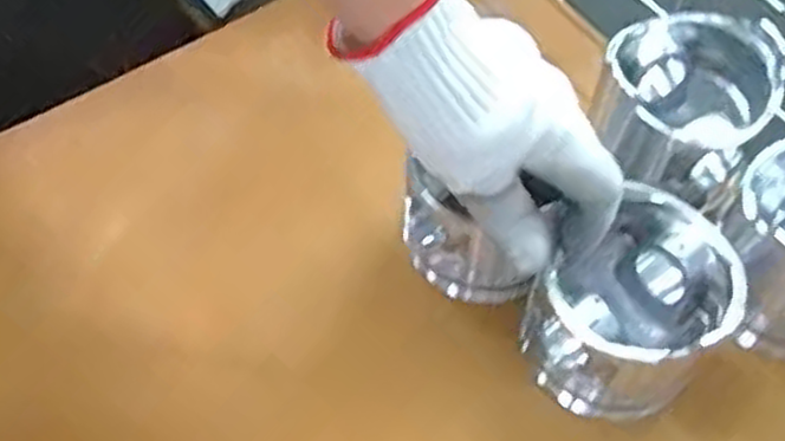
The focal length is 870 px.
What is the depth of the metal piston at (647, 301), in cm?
42.4
